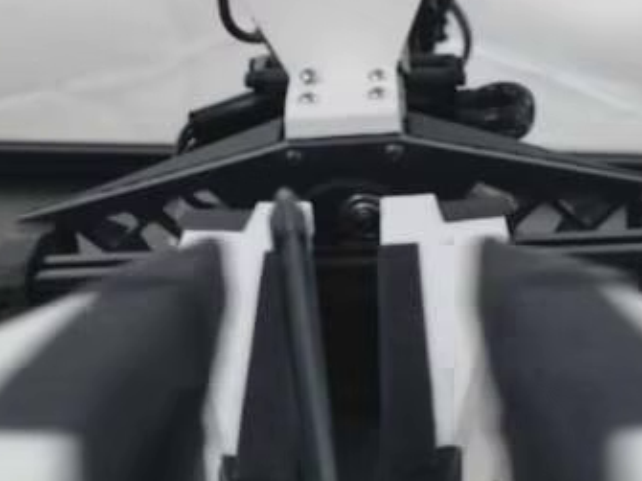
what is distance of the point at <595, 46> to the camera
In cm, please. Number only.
88.0
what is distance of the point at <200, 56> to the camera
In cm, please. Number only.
89.3
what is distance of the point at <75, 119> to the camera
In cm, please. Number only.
89.8
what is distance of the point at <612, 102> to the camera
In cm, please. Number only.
89.0
